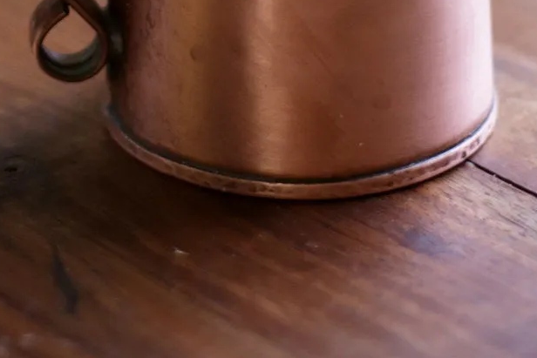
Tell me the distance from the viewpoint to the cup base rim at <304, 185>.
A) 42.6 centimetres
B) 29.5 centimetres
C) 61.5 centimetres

A)

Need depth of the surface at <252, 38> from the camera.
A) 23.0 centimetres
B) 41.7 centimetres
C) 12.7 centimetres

B)

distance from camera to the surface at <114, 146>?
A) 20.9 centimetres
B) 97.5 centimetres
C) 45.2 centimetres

C)

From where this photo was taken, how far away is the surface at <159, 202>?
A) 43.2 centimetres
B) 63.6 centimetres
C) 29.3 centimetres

A)

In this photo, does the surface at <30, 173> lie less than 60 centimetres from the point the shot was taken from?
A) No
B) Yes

B)

